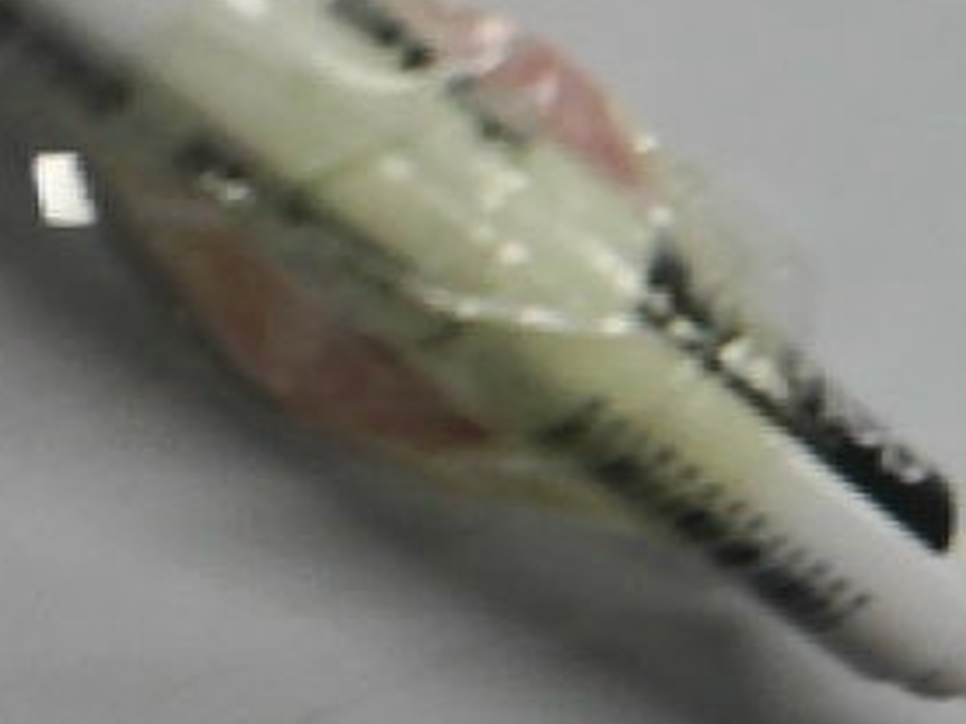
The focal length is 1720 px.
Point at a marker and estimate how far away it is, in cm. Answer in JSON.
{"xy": [348, 162], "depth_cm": 9.0}
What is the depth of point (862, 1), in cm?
12.1
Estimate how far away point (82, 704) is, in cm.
10.8
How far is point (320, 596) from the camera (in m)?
0.112
